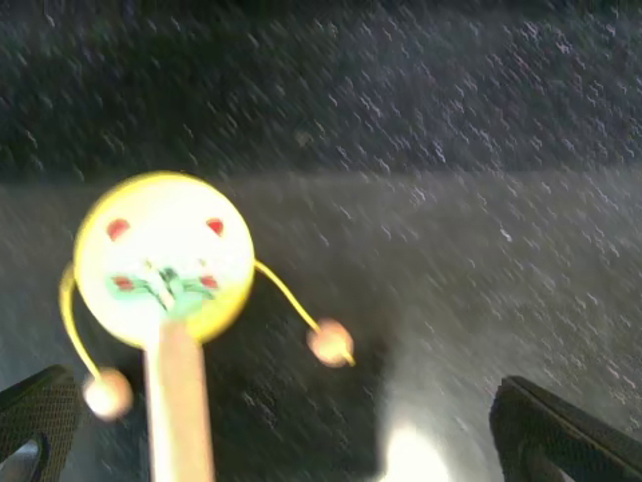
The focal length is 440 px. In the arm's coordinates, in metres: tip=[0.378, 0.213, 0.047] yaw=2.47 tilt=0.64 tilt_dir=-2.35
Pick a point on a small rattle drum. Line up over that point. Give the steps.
Small rattle drum: pixel (165, 276)
Spot straight below the gripper: (278, 362)
Error right in the picture ≈ -0.031 m
Error up in the picture ≈ 0.024 m
Picture right, in the arm's axes = (cos(yaw), sin(yaw)) = (cos(2.47), sin(2.47)) = (-0.783, 0.622)
Picture up, in the arm's axes = (-sin(yaw), cos(yaw)) = (-0.622, -0.783)
Move = error right · picture right + error up · picture up = -0.031 · (-0.783, 0.622) + 0.024 · (-0.622, -0.783) = (0.009, -0.038) m
Target = tip + move = (0.378, 0.213) + (0.009, -0.038) = (0.387, 0.175) m
Distance to move = √(0.009² + (-0.038)²) = 0.039 m
Lined up before moving (within 0.02 m)? 0.039 ≥ 0.02, so no
